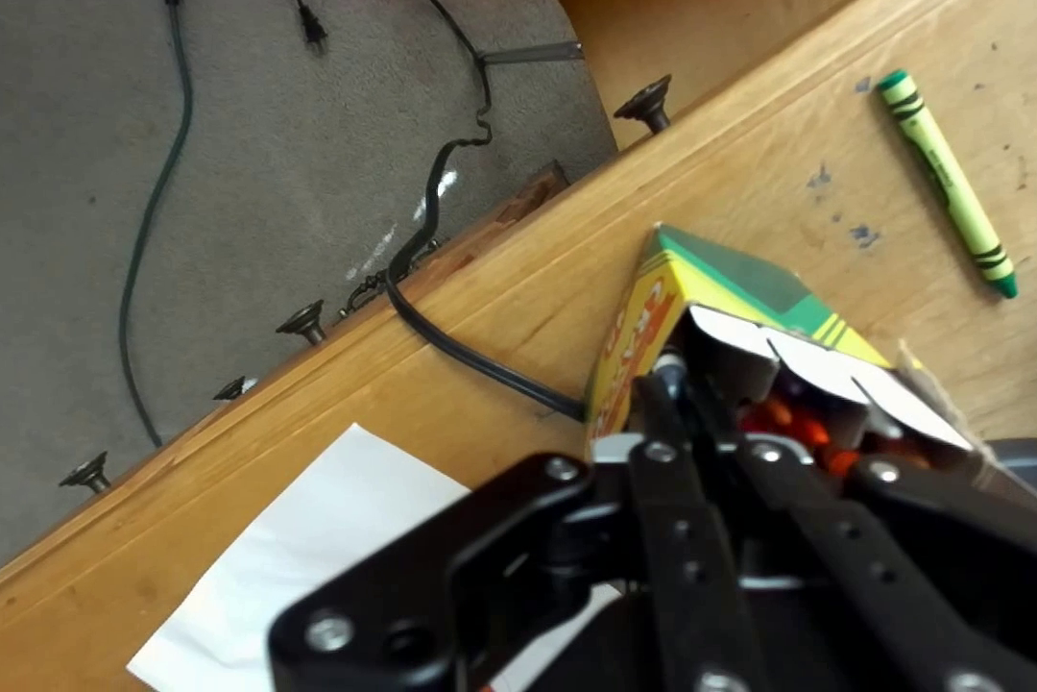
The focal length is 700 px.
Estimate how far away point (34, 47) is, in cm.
99.7
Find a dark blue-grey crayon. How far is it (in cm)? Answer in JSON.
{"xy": [669, 366], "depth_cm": 17.1}
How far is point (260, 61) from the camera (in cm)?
97.8
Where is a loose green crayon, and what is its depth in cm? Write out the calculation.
Pixel: (947, 184)
Edges: (888, 74), (1012, 297)
Apparent size = sqrt((1012 - 888)^2 + (297 - 74)^2) = 255 px
Physical size: about 8.9 cm
Depth = focal length * physical size / apparent size = 700 * 8.9 / 255 = 24.4 cm
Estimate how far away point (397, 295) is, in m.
0.28
